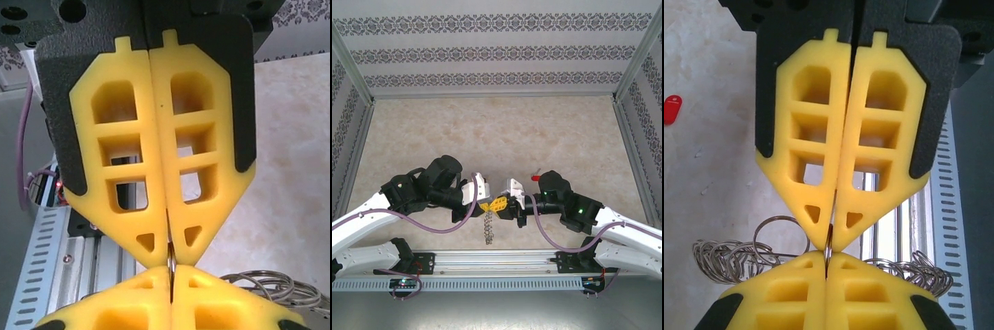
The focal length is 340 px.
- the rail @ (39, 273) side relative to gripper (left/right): Left.
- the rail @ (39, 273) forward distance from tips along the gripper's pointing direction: 20.6 cm.
